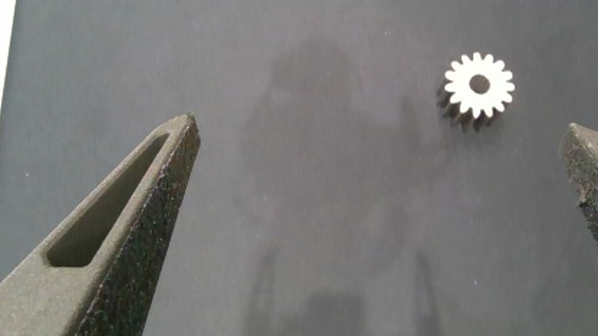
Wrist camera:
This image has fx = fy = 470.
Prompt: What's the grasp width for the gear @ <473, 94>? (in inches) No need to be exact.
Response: 2

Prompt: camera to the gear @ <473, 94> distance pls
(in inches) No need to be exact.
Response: 13

